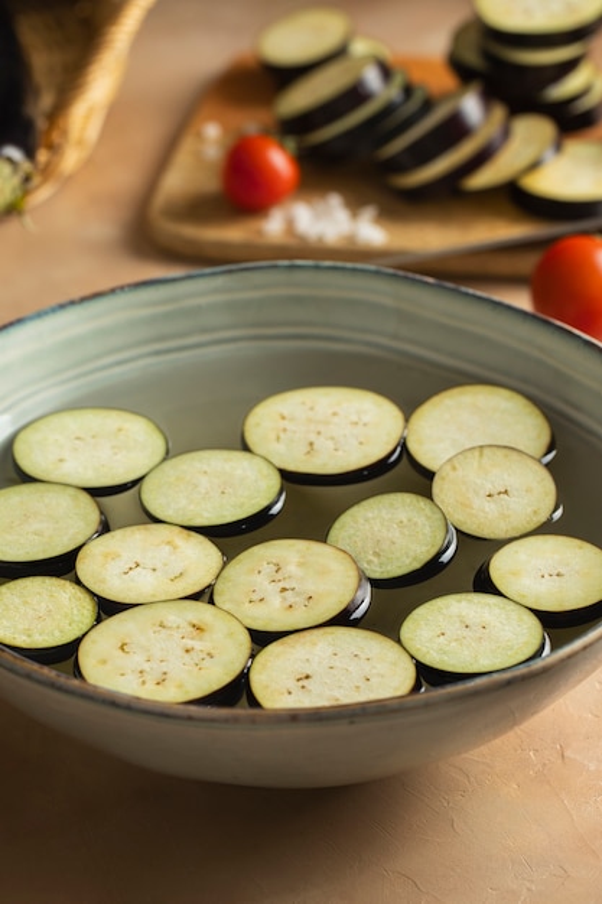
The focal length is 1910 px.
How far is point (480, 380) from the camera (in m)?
0.771
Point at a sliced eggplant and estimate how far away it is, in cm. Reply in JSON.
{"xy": [169, 653], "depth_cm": 63.2}
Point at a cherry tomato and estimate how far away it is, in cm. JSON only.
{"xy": [259, 172], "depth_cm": 100.4}
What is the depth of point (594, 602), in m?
0.657
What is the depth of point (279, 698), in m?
0.616
